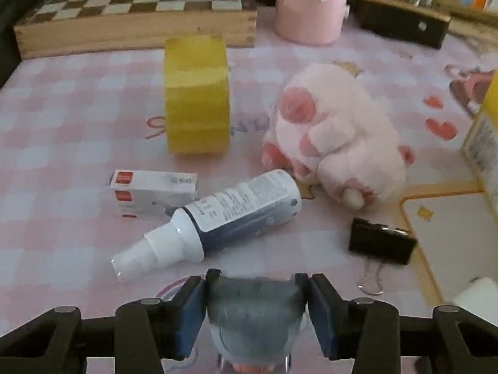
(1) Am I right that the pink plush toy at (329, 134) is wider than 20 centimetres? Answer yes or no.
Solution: no
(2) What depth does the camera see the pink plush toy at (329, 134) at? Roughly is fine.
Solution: about 9 inches
